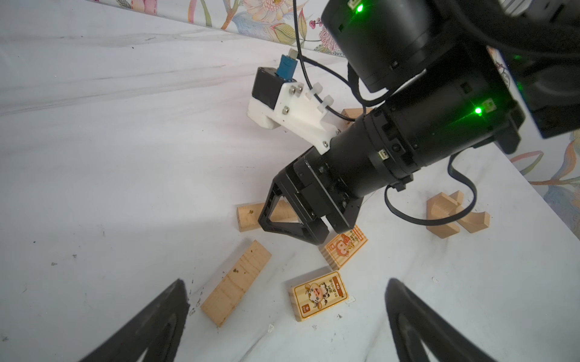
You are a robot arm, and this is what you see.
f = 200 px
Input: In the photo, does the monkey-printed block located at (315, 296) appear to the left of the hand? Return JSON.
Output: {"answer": false}
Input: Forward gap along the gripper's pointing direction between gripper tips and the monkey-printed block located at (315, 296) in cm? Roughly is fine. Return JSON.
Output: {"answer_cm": 7}
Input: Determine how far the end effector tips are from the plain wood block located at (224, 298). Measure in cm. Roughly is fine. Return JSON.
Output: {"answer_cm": 12}
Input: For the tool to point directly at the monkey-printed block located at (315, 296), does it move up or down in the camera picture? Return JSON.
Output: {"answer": "down"}
